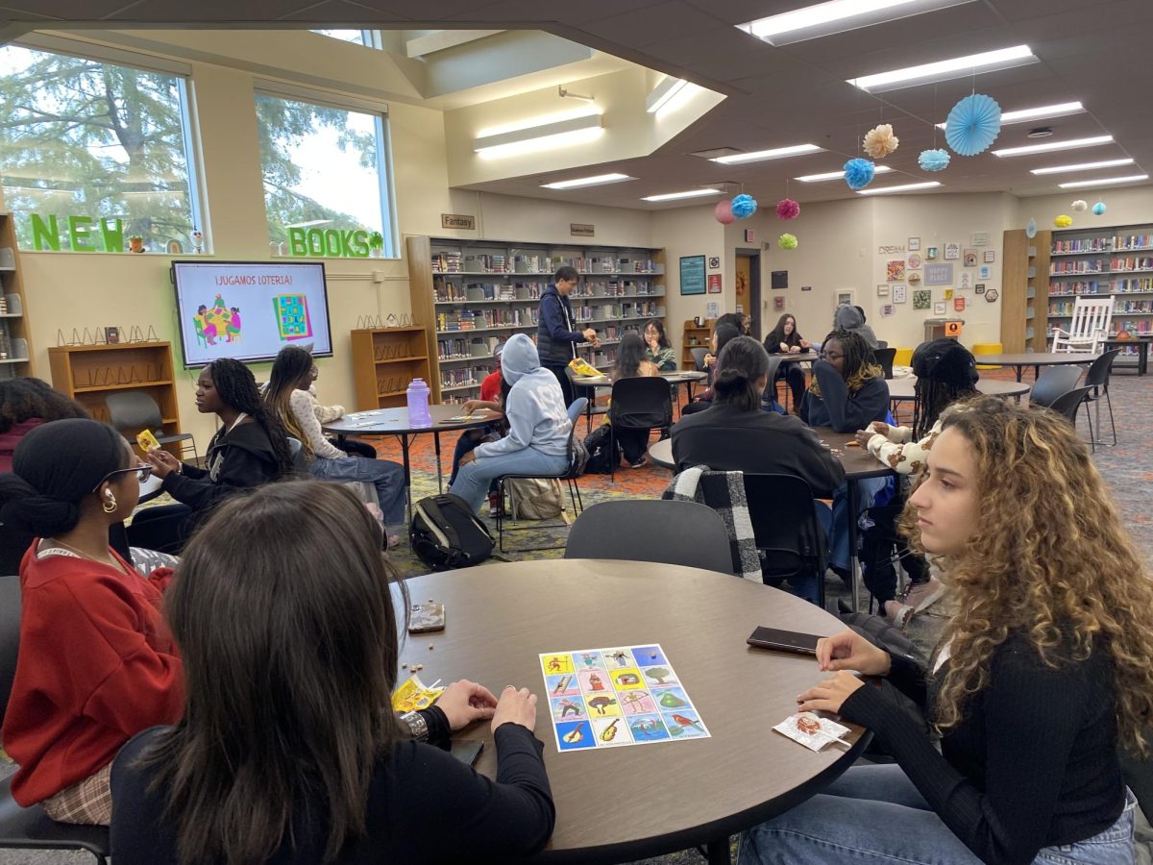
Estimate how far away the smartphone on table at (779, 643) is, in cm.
151.2
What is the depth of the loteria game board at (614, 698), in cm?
133.9
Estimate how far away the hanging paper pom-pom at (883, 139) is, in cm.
580.1
